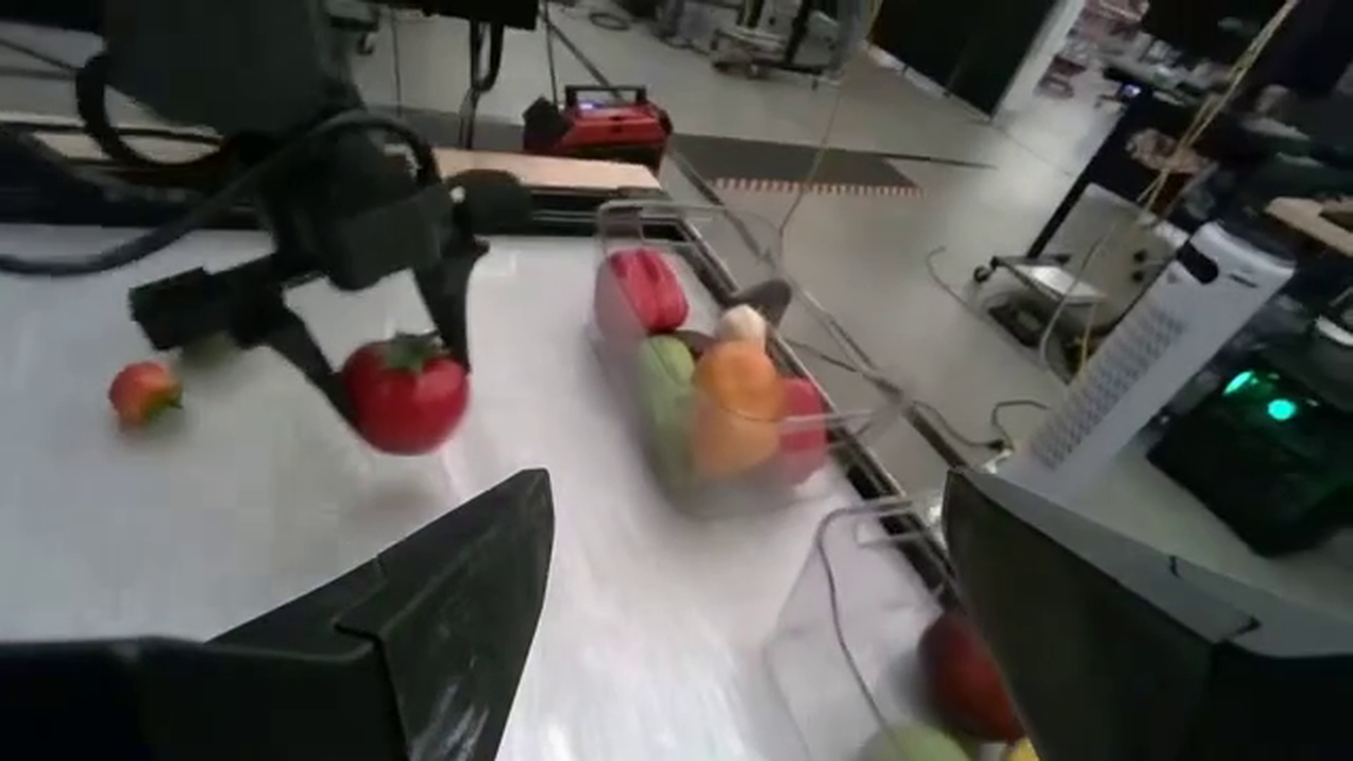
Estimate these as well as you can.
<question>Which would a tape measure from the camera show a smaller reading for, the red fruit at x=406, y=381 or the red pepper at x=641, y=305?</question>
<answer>the red fruit</answer>
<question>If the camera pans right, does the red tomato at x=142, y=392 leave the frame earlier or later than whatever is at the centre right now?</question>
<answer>earlier</answer>
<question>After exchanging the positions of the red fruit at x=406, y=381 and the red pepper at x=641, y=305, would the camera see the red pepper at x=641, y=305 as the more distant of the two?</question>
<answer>no</answer>
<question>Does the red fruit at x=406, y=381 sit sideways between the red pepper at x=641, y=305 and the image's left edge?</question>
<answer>yes</answer>
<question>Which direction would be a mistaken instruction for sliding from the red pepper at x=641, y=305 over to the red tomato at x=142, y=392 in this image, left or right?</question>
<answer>right</answer>
